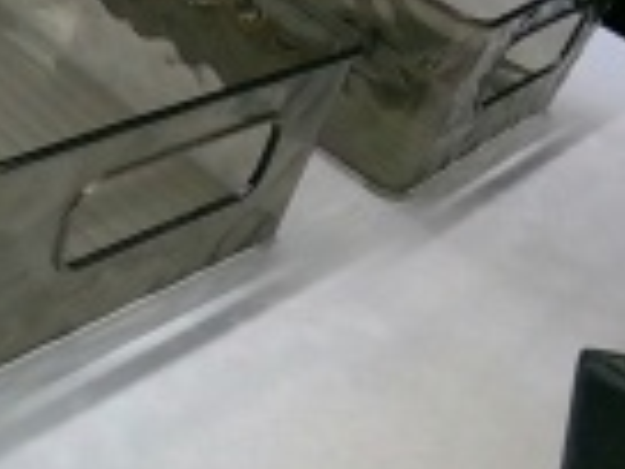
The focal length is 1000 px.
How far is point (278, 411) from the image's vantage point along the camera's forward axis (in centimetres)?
29.4

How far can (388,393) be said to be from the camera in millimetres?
318

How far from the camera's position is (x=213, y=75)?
360 mm

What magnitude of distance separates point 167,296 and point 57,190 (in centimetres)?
8.8

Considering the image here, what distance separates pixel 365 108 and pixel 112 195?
0.106 metres

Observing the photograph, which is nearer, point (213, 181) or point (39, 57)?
point (213, 181)

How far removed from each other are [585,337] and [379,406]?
10.1cm

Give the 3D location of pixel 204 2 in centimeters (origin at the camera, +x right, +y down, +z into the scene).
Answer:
(-3.9, -8.0, 35.3)

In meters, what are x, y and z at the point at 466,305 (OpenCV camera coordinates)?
(0.052, 0.026, 0.369)

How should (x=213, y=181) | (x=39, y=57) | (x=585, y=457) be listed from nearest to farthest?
(x=585, y=457), (x=213, y=181), (x=39, y=57)

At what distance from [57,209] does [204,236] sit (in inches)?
3.13

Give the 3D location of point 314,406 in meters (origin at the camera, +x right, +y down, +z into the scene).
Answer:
(0.000, 0.052, 0.302)

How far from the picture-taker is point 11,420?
256 mm

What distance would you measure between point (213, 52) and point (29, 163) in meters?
0.148

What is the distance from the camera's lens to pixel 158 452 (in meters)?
0.265

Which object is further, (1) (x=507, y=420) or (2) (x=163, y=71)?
(2) (x=163, y=71)

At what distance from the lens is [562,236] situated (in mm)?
426

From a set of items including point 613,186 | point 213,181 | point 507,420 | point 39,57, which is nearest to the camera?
point 507,420

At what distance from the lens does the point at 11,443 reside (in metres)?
0.250

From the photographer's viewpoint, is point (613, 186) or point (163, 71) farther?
point (613, 186)

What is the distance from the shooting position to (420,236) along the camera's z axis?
39.2cm

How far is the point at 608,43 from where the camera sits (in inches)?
23.95

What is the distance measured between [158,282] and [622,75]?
35.4cm
